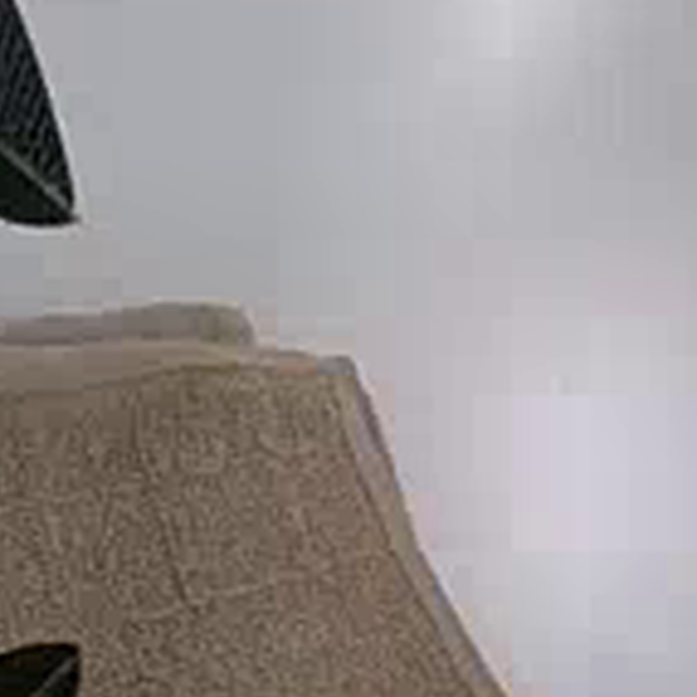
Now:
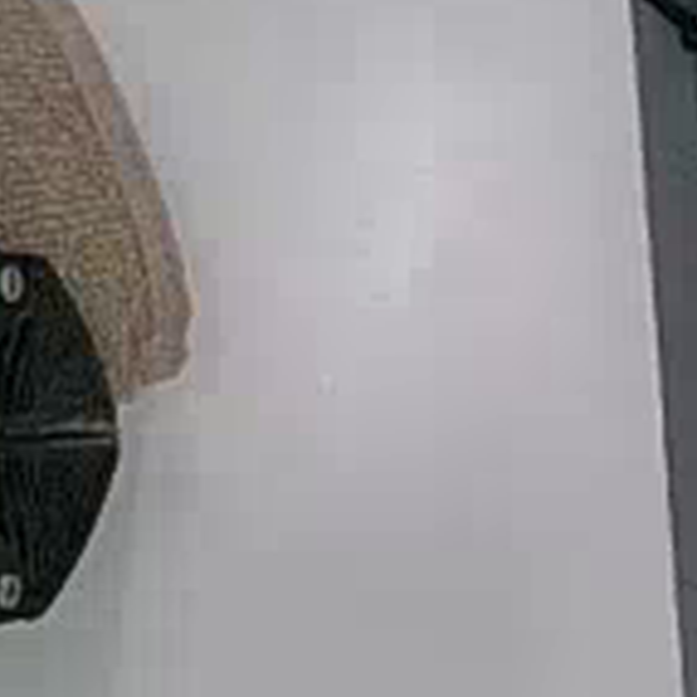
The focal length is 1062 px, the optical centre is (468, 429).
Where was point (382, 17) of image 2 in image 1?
[656, 457]
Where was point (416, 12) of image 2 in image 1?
[679, 442]
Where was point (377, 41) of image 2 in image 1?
[658, 480]
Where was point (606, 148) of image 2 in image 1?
out of view
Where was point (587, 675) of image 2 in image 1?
out of view
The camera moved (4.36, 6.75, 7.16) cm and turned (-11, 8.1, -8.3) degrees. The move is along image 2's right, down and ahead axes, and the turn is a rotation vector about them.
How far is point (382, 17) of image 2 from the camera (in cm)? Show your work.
Same point in image 1: (656, 457)
Lens distortion: small
Without the rotation = (656, 457) rotated by (11, -8.1, 8.3) degrees = (514, 269)
Disparity in y = 269 - 17 = 252 px
Pixels from centre = 269 - 429 = -160 px
Depth = (focal length · move down - pixels from centre · move ahead) / disparity = (1062 · 6.75 - (-160) · 7.16) / 252 = (7168.5 - (-1145.6)) / 252 = 8314.1 / 252 = 33.0 cm
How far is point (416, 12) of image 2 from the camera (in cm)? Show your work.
Same point in image 1: (679, 442)
Lens distortion: small
Without the rotation = (679, 442) rotated by (11, -8.1, 8.3) degrees = (539, 258)
Disparity in y = 258 - 12 = 246 px
Pixels from centre = 258 - 429 = -171 px
Depth = (focal length · move down - pixels from centre · move ahead) / disparity = (1062 · 6.75 - (-171) · 7.16) / 246 = (7168.5 - (-1224.36)) / 246 = 8392.86 / 246 = 34.1 cm
